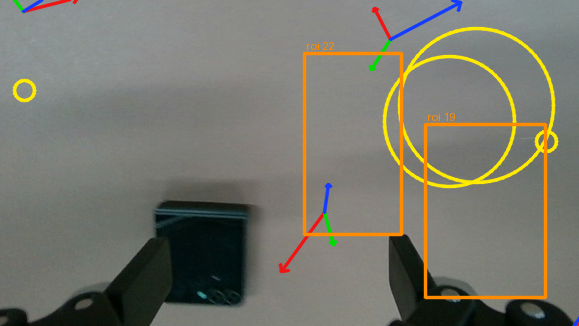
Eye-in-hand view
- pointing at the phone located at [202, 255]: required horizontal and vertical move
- To point right at the phone located at [202, 255], I need to shift 67 mm to the left and 70 mm down.
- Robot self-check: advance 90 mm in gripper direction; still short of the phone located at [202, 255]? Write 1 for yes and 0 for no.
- 1
